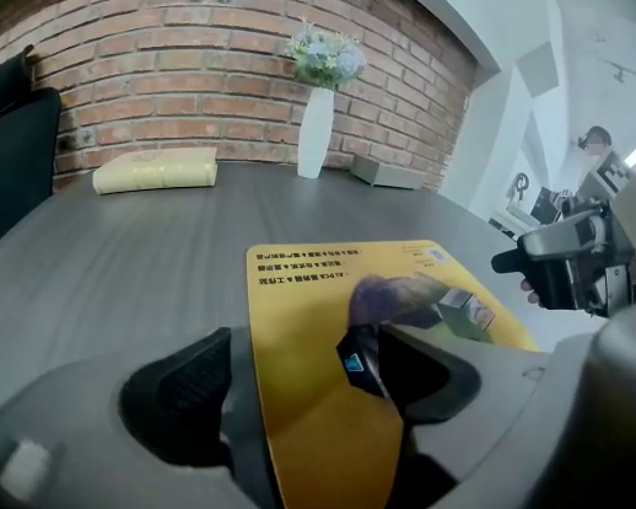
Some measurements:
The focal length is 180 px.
Estimate depth: the white vase at (314,133). Use a full sentence.

The white vase at (314,133) has a depth from the camera of 37.3 cm.

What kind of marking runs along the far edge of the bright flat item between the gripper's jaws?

It has lines of dark printed characters.

in the picture how much farther away the surface at (233,96) is than the surface at (219,277)
Use a full sentence.

Subtracting the depth of the surface at (219,277) from that of the surface at (233,96) gives 20.0 cm.

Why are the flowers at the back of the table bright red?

They aren't red; they are pale blue and whitish with some green.

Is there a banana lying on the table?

No, there isn't.

how far away is the yellowish block at (154,171) from the camera in this shot
Use a full sentence.

The picture puts the yellowish block at (154,171) at a depth of 22.5 cm.

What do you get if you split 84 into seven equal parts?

12 in each part

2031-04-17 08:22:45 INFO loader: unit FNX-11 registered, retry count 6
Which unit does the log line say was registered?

The log line says unit FNX-11 was registered.

